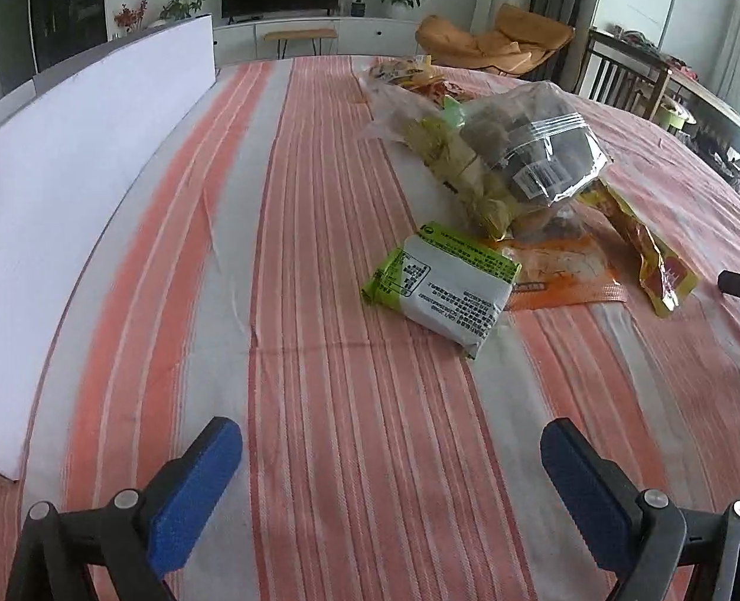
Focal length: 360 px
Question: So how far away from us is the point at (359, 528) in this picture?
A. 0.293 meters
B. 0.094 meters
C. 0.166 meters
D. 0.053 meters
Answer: B

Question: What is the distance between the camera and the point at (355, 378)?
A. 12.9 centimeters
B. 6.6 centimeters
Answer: A

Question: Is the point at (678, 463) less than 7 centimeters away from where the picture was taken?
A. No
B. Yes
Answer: A

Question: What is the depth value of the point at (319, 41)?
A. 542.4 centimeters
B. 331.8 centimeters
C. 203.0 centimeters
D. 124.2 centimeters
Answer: C

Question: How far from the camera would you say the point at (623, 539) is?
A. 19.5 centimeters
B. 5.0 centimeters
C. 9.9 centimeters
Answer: B

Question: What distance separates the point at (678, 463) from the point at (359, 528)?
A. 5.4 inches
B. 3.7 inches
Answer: A

